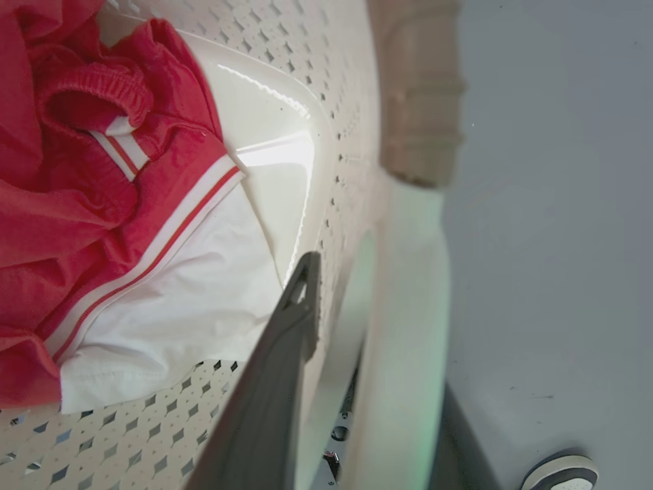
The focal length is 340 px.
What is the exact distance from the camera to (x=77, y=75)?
16.3cm

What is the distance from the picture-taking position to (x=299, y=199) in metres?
0.221

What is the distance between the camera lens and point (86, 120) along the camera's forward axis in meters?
0.178

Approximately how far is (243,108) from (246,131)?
0.014 metres

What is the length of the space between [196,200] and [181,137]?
0.038 m

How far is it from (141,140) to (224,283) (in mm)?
95

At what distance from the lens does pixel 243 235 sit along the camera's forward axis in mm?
215

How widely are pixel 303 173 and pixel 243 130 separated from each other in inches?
1.81

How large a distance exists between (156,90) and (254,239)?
10.2 centimetres

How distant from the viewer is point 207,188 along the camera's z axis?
0.203 m

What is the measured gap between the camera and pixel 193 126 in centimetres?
19.8

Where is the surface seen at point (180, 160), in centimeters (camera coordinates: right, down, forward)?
(-8.5, -4.9, 19.7)

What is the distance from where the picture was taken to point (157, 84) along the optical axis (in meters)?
0.192

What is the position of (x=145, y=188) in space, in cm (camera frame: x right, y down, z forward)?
(-10.4, -3.2, 19.5)

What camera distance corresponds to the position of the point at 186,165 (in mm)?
198

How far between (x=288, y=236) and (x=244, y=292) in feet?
0.151

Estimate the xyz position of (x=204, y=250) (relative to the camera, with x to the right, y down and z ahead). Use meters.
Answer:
(-0.076, 0.003, 0.210)

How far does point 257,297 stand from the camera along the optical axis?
0.708 ft
